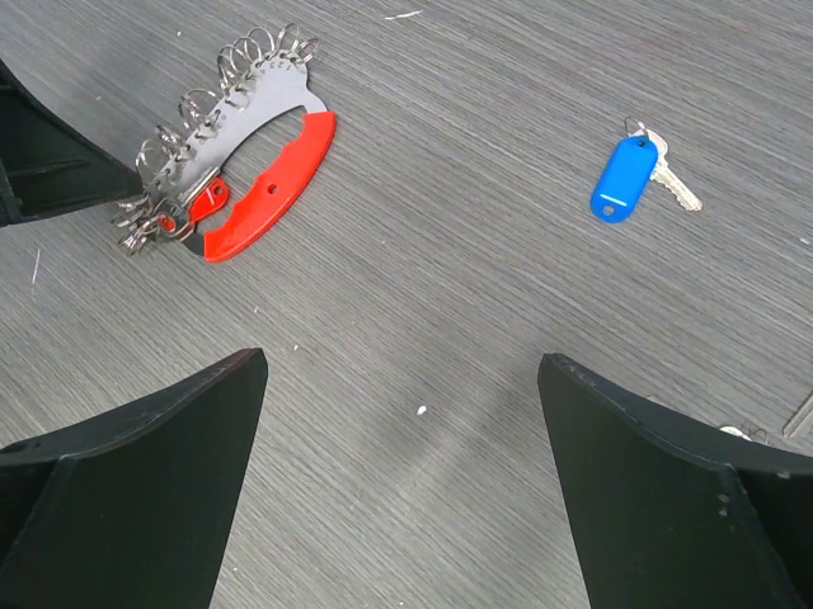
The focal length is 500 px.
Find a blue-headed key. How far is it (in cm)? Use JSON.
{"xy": [630, 165], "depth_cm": 25.8}
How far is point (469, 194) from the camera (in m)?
0.278
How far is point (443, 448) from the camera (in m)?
0.257
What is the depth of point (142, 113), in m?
0.336
